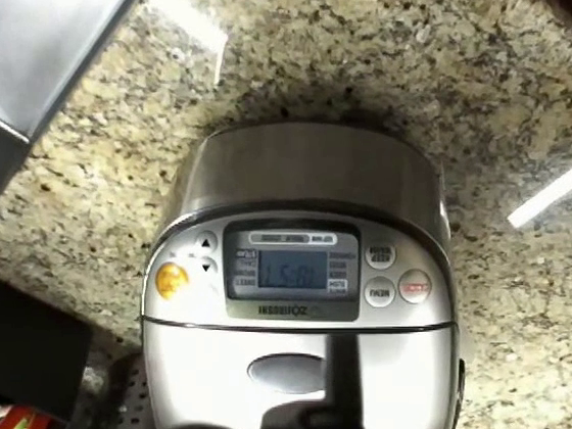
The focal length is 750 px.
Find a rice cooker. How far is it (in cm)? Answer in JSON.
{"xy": [301, 246], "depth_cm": 46.4}
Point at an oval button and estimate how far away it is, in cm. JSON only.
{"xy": [288, 374], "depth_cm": 48.3}
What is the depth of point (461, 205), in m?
0.64
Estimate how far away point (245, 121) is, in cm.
58.5
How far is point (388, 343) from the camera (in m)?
0.48
